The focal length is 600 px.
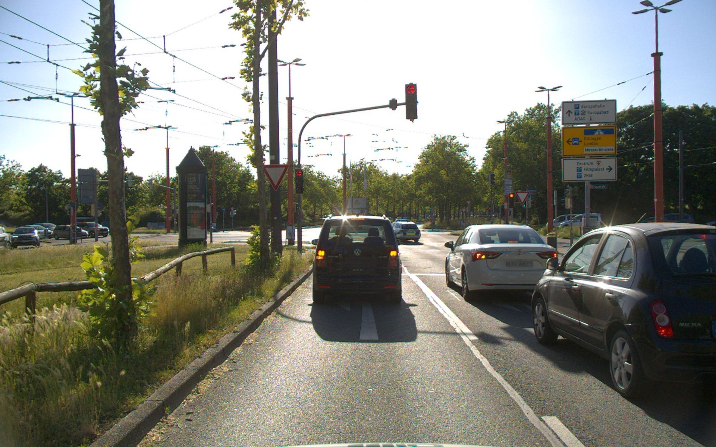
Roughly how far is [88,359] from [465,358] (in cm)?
389

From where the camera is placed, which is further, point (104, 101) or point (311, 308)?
point (311, 308)

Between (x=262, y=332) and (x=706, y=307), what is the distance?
5459 mm

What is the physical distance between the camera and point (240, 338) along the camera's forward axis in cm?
735

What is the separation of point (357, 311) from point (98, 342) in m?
4.96

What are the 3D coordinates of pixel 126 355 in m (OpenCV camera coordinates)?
(-2.39, 1.30, 6.06)

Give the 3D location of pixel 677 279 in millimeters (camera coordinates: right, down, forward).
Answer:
(2693, 492, 5167)

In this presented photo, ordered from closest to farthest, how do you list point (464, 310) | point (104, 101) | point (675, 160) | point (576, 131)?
point (104, 101), point (464, 310), point (576, 131), point (675, 160)

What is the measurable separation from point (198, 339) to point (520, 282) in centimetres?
639

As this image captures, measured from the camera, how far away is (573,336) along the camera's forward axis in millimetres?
7013

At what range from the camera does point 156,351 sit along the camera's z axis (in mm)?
6307

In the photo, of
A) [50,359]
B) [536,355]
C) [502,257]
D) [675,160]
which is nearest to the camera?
[50,359]

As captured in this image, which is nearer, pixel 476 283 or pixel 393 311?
pixel 393 311

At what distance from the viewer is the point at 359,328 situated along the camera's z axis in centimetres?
870

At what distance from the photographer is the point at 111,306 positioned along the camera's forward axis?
6598 mm

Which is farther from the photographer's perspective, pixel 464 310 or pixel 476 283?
pixel 476 283

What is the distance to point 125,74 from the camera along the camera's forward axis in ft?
21.9

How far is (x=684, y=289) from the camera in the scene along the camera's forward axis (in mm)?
5092

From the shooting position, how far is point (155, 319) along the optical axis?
7488mm

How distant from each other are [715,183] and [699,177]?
1938 millimetres

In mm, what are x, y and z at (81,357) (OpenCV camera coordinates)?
(-2582, 1201, 5506)

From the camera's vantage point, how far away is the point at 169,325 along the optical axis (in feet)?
24.3

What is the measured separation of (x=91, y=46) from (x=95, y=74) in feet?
1.69
